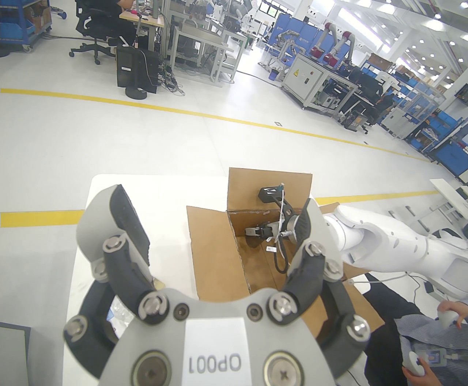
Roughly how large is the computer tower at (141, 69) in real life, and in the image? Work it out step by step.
True span ≈ 47.2 cm
Edges: (117, 67), (158, 71)
Span in the image = √((158 − 117)² + (71 − 67)²) = 41 px
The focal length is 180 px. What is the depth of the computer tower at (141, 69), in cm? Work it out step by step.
Distance = focal length × true span ÷ span in the image = 180 × 47.2 ÷ 41 = 207.2 cm
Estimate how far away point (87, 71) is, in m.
2.105
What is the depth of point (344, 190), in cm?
237.8
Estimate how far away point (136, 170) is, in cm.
143.5
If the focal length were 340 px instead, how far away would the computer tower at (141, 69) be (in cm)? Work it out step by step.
Distance = focal length × true span ÷ span in the image = 340 × 47.2 ÷ 41 = 391.4 cm
